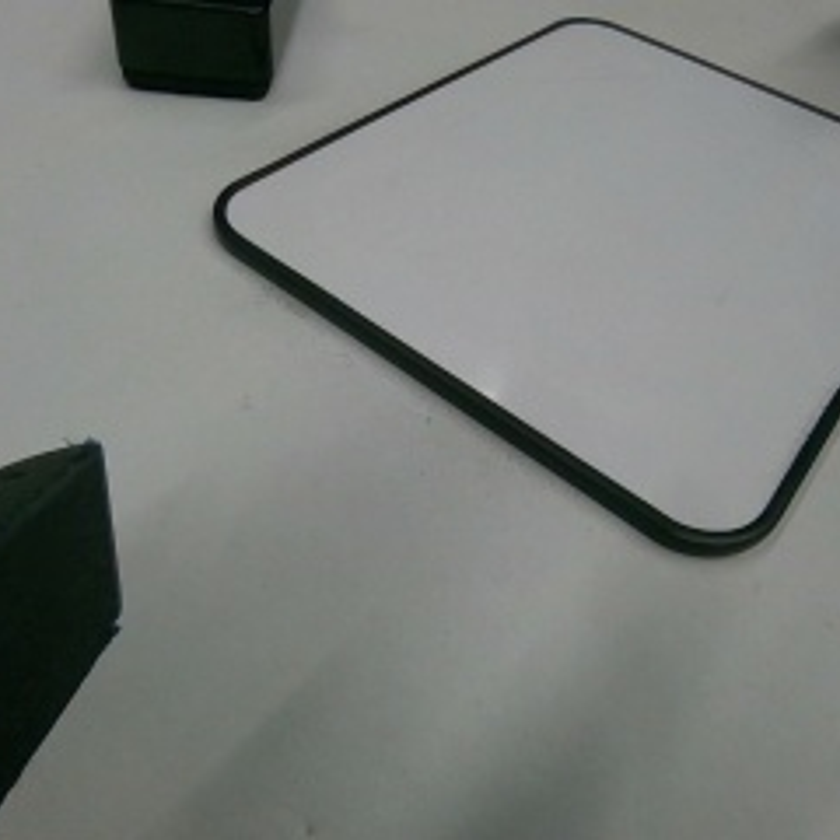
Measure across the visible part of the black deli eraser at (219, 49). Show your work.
Real size ≈ 5.0 cm
Endpoints: (117, 49), (278, 49)
Size in the image = 278 − 117 = 161 px
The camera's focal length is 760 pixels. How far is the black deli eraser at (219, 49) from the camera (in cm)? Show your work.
Depth = focal length × real size / size in the image = 760 × 5.0 / 161 = 23.6 cm
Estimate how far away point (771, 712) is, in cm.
13.6
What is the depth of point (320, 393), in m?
0.17
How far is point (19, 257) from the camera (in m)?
0.19
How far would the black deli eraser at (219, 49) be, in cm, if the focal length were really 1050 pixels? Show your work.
Depth = focal length × real size / size in the image = 1050 × 5.0 / 161 = 32.6 cm
